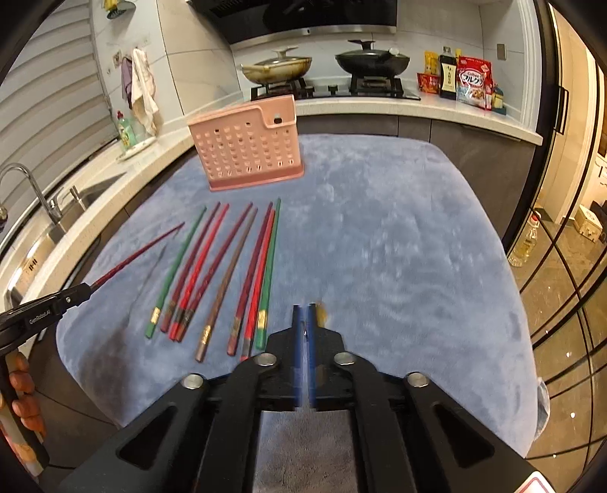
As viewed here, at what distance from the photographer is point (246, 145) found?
0.36 metres

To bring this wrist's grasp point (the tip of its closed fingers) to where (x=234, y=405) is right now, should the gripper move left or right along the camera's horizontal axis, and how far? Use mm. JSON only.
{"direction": "left", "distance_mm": 21}

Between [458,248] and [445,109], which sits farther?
[445,109]

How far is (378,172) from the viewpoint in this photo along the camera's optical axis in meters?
0.40

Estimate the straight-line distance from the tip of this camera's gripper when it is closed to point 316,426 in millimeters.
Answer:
102

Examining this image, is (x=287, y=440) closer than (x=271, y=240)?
Yes

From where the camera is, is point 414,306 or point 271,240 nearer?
point 414,306

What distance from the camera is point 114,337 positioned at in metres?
0.22

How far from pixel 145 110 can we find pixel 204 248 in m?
0.88

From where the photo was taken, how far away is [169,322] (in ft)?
0.75

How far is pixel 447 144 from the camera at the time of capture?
66.6 cm

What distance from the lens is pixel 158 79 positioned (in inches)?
24.20

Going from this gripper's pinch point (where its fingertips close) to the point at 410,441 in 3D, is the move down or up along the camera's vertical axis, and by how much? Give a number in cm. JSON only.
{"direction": "down", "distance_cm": 2.0}

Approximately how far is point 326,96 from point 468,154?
22.64 inches

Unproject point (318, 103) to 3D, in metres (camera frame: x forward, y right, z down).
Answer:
(0.663, 0.044, -0.501)

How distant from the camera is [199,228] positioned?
0.34 m

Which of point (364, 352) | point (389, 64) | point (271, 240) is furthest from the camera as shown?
point (389, 64)

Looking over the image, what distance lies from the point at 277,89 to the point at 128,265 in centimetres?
97.6

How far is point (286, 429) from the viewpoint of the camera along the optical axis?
0.493 feet

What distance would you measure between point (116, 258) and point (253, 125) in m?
0.34

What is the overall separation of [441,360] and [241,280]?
0.23 metres

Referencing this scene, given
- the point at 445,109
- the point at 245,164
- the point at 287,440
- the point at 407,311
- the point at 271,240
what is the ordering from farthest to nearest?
1. the point at 445,109
2. the point at 245,164
3. the point at 271,240
4. the point at 407,311
5. the point at 287,440

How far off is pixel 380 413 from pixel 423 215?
309 millimetres

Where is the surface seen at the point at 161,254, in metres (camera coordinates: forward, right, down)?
(0.313, -0.221, -0.001)

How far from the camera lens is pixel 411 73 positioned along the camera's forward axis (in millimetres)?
892

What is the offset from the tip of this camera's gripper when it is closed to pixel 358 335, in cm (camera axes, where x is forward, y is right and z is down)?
(7.4, 4.8, 3.7)

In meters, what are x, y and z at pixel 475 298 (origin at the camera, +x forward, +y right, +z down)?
(0.204, 0.185, 0.047)
